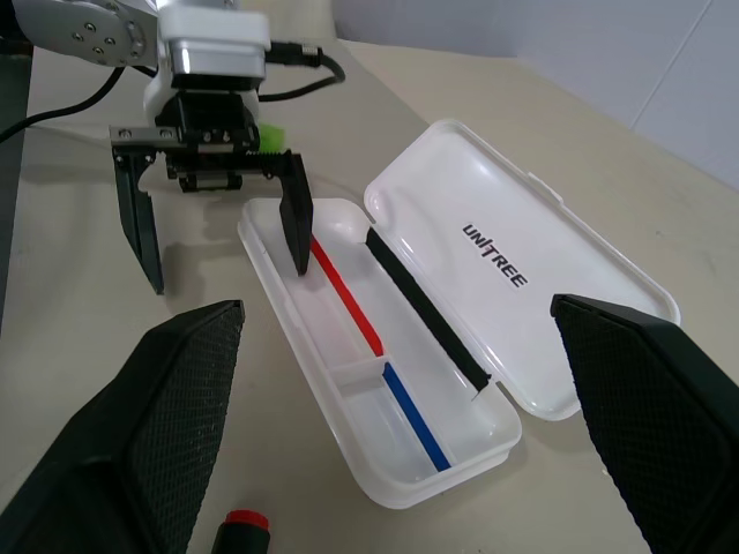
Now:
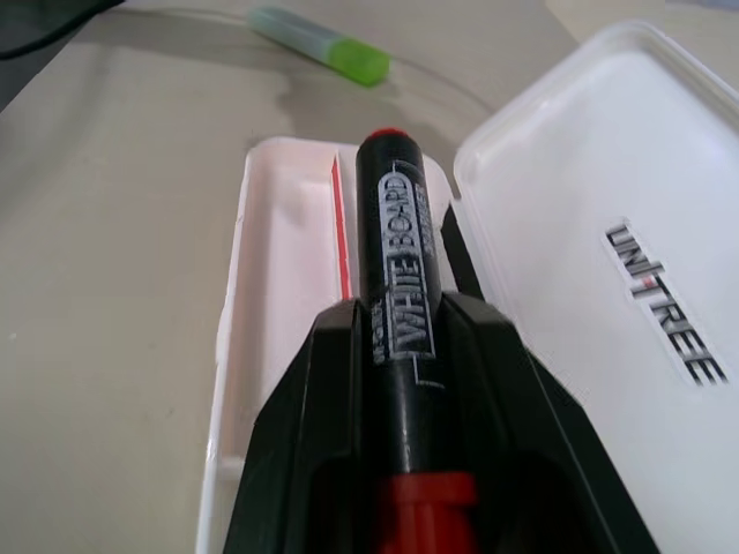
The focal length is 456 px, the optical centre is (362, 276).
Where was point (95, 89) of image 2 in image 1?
[63, 186]
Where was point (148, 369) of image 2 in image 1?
hidden
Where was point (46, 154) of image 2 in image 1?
[59, 244]
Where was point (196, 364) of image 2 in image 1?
[258, 354]
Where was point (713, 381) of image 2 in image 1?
[522, 284]
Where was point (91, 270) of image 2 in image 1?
[152, 317]
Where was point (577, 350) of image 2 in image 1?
[466, 288]
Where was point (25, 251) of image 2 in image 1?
[94, 316]
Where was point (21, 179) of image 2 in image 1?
[52, 267]
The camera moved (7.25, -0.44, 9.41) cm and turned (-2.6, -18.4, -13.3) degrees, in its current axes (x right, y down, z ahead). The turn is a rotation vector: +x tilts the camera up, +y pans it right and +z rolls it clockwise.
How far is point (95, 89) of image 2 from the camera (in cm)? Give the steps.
Match in image 1: (63, 186)
Lens distortion: small
Corrected for the turn = (63, 186) rotated by (2.6, 18.4, 13.3) degrees = (264, 134)
Disparity in x = 264 − 95 = 169 px
Pixels from centre = 264 − 362 = -98 px
Depth = (focal length × move right − pixels from centre × move ahead) ÷ disparity = (456 × 7.25 − (-98) × 9.41) ÷ 169 = (3306 − (-922.18)) ÷ 169 = 4228.18 ÷ 169 = 25.0 cm
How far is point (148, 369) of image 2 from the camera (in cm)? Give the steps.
Match in image 1: hidden, so can't triangulate
Depth ≈ 15.0 cm
